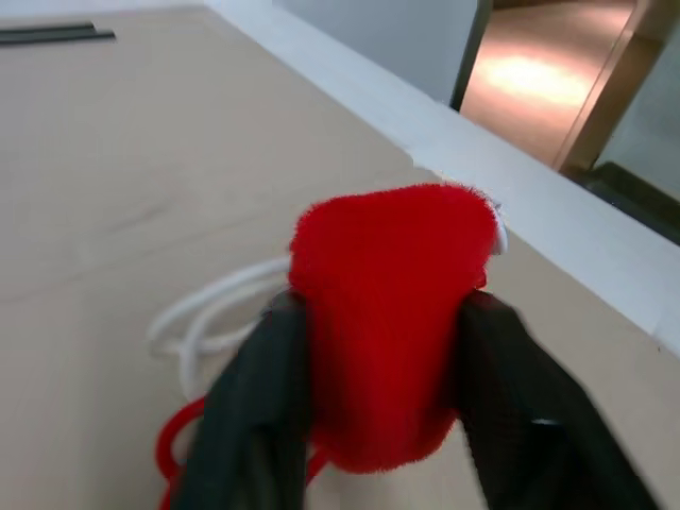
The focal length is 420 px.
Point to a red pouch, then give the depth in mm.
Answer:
(387, 330), 74 mm

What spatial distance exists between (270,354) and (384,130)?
0.862 ft

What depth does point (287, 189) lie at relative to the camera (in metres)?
0.233

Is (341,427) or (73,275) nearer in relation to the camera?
(341,427)

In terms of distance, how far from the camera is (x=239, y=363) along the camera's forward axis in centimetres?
6.5

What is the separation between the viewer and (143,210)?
8.39 inches

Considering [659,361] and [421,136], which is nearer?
[659,361]

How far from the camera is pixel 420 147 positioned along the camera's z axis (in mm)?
289

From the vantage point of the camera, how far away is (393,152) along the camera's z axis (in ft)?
0.919

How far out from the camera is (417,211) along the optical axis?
0.279 ft

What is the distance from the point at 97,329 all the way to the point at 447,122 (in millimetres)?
272

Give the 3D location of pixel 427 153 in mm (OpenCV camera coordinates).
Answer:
(63, -68, 284)

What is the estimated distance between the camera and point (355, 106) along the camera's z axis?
1.070 feet

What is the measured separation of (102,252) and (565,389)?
0.192 m

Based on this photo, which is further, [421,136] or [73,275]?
[421,136]

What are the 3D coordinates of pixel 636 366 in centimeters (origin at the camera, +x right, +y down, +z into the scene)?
(12.5, 4.6, 17.2)

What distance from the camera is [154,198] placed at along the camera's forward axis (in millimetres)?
220

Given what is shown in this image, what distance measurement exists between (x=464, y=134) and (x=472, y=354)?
0.271 meters
